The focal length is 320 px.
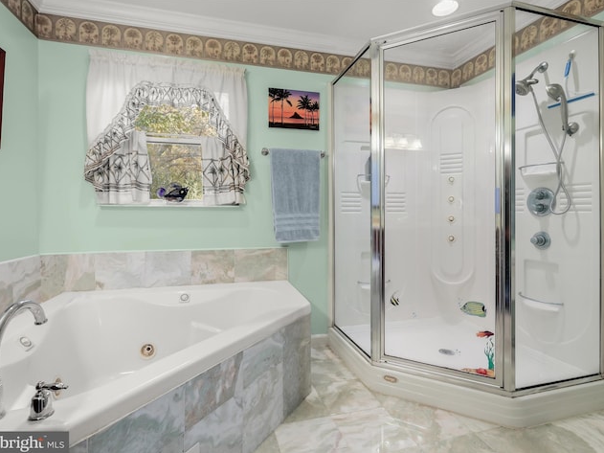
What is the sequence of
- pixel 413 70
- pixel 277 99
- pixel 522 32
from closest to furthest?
pixel 522 32
pixel 413 70
pixel 277 99

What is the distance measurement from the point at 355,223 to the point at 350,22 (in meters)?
1.46

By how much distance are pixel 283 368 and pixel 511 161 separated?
1.50 m

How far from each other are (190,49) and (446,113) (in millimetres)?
1850

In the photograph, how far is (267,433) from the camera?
1.50 meters

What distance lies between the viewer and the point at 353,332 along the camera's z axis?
2266 millimetres

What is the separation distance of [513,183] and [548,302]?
81cm

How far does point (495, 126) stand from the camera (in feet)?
5.32

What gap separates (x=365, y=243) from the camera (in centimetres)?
216

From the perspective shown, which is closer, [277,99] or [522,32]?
[522,32]

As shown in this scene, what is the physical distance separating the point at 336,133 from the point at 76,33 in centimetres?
188

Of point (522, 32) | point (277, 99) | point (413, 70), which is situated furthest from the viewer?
point (277, 99)

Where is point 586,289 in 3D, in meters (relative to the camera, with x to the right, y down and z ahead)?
(1.58, 0.35, 1.80)

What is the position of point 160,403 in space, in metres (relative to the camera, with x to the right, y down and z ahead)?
(-0.44, 0.54, 0.99)

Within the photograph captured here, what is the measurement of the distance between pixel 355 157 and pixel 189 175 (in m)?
1.20

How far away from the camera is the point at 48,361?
148cm

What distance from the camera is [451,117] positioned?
2171 millimetres

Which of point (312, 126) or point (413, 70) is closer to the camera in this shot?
point (413, 70)

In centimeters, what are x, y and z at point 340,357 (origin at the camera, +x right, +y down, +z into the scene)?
(28, 95, 233)

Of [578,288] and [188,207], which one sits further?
[188,207]

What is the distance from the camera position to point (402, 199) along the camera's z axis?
2.12m

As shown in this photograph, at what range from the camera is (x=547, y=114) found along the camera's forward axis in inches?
71.9

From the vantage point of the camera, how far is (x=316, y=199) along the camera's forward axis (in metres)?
2.49
